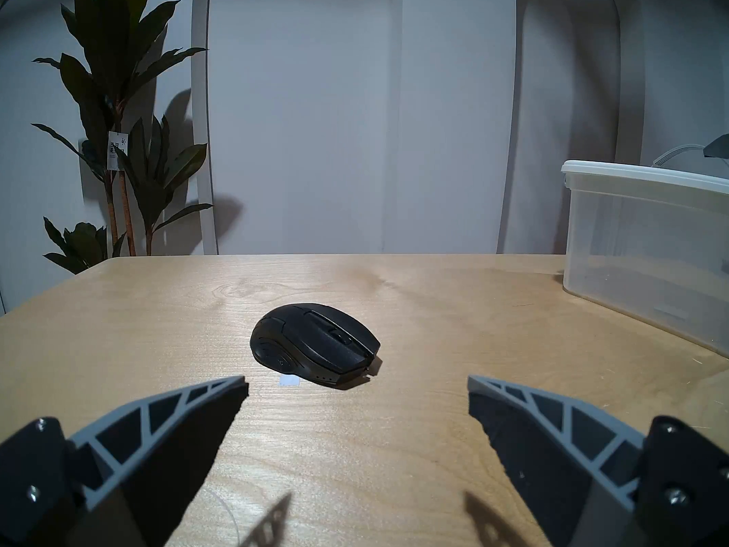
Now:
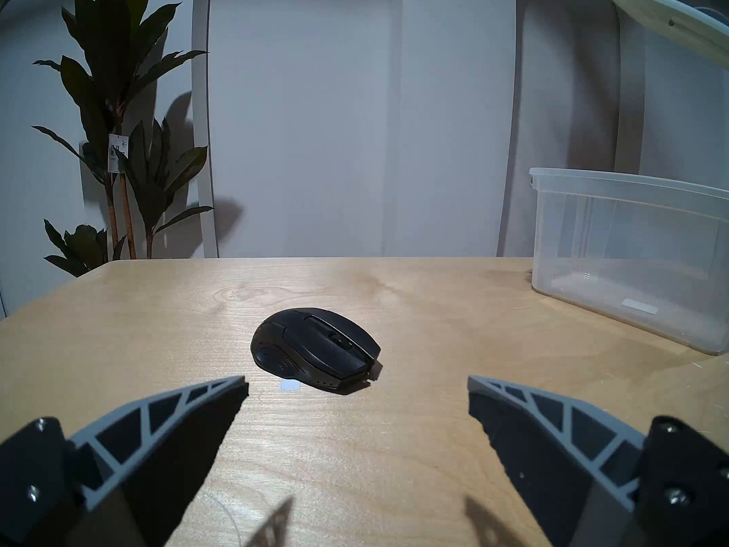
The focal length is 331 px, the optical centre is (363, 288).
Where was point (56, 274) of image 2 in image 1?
[56, 272]
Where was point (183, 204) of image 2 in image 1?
[182, 201]
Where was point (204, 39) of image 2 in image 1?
[203, 36]
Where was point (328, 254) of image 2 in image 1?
[327, 252]
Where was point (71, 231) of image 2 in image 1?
[71, 228]
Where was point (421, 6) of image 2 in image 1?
[422, 4]
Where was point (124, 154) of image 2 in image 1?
[124, 152]
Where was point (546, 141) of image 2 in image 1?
[546, 139]
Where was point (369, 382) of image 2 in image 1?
[368, 377]
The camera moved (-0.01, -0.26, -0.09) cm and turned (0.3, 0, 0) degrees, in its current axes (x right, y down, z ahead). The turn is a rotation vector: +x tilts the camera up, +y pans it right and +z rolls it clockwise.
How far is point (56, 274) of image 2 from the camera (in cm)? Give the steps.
In image 1: (56, 272)
Lens distortion: too large to triangulate
Estimated depth: about 136.9 cm
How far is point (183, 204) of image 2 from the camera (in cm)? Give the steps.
In image 1: (182, 201)
Lens distortion: too large to triangulate
Estimated depth: about 125.9 cm
